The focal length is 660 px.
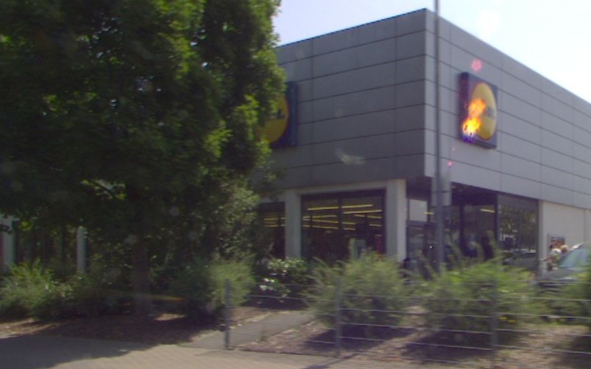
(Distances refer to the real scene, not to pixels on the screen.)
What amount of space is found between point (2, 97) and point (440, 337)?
933 cm

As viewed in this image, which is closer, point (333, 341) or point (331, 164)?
point (333, 341)

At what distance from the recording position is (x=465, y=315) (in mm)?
8898

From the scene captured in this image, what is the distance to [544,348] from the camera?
8489mm

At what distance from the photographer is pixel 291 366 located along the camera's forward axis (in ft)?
30.1

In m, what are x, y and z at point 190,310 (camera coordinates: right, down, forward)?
(-2.06, 2.44, 13.59)

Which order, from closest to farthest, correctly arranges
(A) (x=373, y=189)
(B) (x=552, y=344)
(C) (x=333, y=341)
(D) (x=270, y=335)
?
1. (B) (x=552, y=344)
2. (C) (x=333, y=341)
3. (D) (x=270, y=335)
4. (A) (x=373, y=189)

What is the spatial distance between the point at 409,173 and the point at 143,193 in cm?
729

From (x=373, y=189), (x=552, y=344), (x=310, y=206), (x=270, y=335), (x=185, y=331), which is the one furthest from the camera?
(x=310, y=206)

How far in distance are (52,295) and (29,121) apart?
5220 mm

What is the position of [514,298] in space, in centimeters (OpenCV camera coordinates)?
(308, 153, 890)

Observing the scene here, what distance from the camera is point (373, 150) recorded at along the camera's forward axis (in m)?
19.6

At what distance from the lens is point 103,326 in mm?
14690

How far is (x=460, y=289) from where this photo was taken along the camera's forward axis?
29.3 feet

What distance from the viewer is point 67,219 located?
1345 cm

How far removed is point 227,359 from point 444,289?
342 cm

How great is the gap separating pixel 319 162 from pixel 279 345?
35.2 ft

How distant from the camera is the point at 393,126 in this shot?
19.2 metres

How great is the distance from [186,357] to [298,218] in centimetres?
1166

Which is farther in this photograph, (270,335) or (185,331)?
(185,331)

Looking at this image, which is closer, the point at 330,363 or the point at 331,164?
the point at 330,363

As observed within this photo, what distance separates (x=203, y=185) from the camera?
1470 cm

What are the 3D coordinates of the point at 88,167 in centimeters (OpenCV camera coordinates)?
(-371, -26, 1316)
